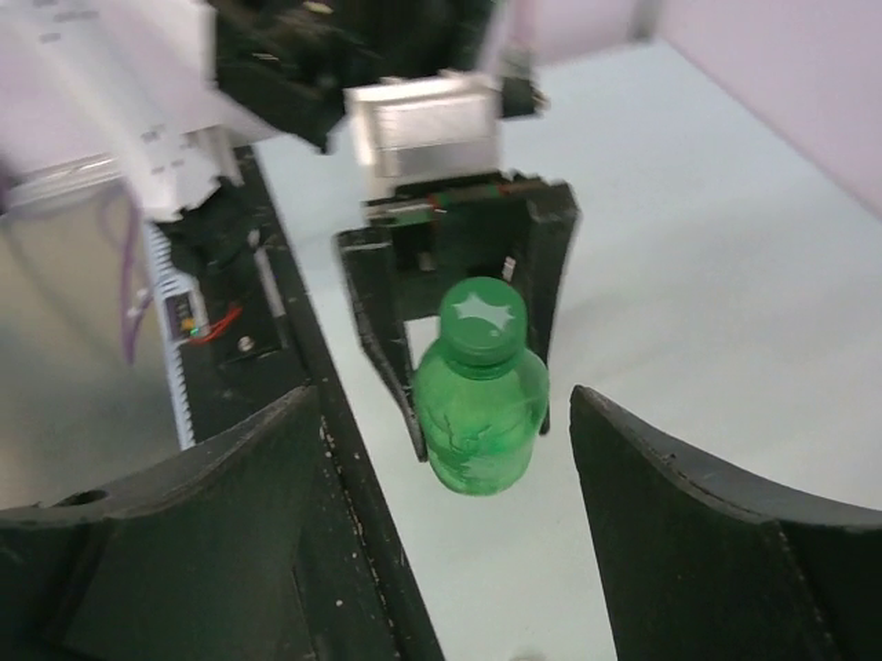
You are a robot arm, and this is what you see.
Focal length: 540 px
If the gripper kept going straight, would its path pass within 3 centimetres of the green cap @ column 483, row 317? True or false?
True.

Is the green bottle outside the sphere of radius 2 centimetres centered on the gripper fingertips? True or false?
True.

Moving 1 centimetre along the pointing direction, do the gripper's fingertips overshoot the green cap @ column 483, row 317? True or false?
False.

